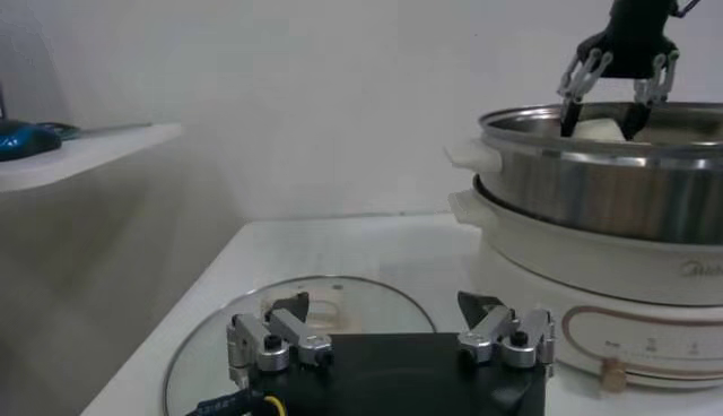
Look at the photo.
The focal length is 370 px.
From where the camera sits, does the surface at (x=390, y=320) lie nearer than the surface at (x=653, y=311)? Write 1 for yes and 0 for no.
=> 0
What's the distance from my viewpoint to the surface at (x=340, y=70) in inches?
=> 26 in
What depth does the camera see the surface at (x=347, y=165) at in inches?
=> 28 in
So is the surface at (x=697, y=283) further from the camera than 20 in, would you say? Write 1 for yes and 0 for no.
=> 0
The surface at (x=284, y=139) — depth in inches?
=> 28 in
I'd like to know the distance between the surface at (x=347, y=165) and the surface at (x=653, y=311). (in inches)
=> 21 in
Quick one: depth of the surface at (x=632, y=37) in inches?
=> 15 in
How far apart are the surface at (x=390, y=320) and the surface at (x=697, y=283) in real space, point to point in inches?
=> 11 in
